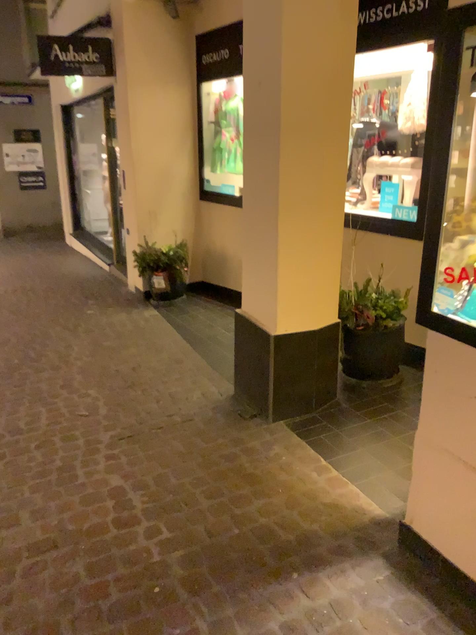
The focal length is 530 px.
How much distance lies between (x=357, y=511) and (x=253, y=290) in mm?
1272

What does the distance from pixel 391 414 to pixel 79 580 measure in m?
1.71

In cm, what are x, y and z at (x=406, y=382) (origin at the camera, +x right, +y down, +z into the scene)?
(100, 42, 310)

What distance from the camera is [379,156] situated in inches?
139

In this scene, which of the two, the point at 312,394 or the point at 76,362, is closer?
the point at 312,394

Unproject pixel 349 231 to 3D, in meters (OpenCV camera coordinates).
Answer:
(0.62, -0.44, 2.92)

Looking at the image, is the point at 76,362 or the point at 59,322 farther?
the point at 59,322

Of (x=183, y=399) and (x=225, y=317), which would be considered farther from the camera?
(x=225, y=317)

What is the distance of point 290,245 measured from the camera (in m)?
2.53

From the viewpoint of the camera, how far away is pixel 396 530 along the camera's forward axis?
1.94 m

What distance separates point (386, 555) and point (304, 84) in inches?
76.2

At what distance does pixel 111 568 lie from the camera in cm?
184

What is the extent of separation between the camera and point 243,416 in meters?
2.90

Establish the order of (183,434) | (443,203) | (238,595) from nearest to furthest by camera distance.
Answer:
1. (443,203)
2. (238,595)
3. (183,434)

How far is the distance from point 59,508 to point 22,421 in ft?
3.12

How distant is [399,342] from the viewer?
3.10m

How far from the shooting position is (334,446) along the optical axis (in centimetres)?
253

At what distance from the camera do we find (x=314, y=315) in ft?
8.93

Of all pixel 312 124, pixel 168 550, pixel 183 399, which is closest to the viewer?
pixel 168 550

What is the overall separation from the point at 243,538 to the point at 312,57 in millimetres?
2016

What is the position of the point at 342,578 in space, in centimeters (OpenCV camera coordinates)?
(35, 88, 174)

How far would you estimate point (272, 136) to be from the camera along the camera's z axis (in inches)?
98.3

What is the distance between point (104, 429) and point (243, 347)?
880 mm
